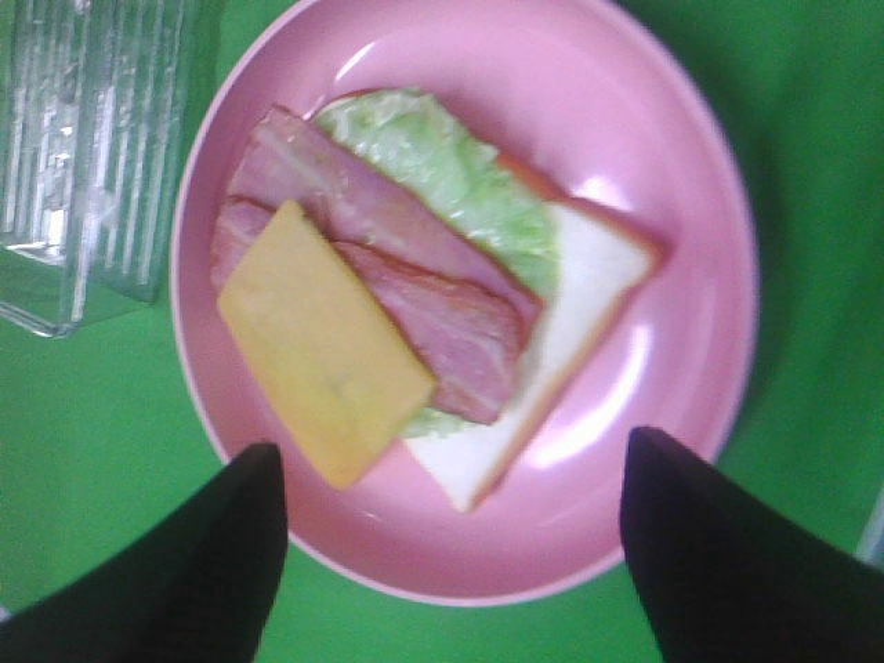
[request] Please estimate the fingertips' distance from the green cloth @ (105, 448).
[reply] ~11.4 inches
